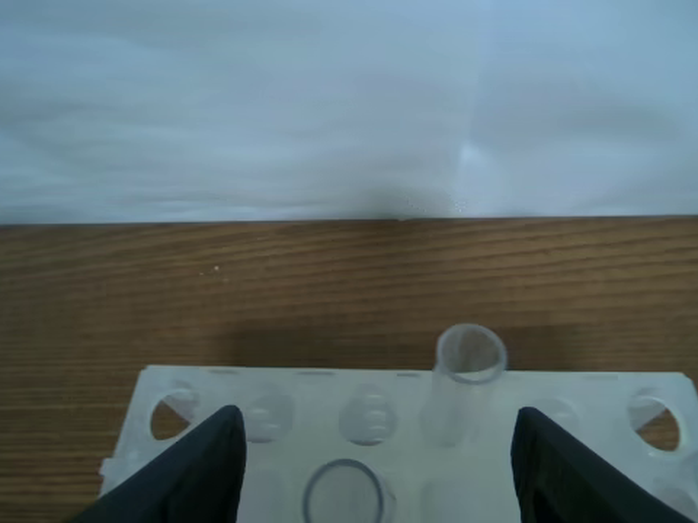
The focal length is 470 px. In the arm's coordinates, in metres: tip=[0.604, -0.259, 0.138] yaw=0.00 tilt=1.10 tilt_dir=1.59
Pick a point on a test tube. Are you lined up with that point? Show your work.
Test tube: pixel (448, 413)
Spot straight below the gripper: (382, 487)
Offset right in the picture ≈ 0.020 m
Offset up in the picture ≈ 0.021 m
Picture right, in the arm's axes = (cos(yaw), sin(yaw)) = (cos(0.00), sin(0.00)) = (1.000, 0.000)
Picture up, in the arm's axes = (-sin(yaw), cos(yaw)) = (0.000, 1.000)
Move = offset right × picture right + offset up × picture up = 0.020 × (1.000, 0.000) + 0.021 × (0.000, 1.000) = (0.020, 0.021) m
New position = tip + move = (0.604, -0.259) + (0.020, 0.021) = (0.624, -0.238) m
Length of the move = √(0.020² + 0.021²) = 0.029 m
Lined up (within 0.02 m)? 0.029 ≥ 0.02, so no
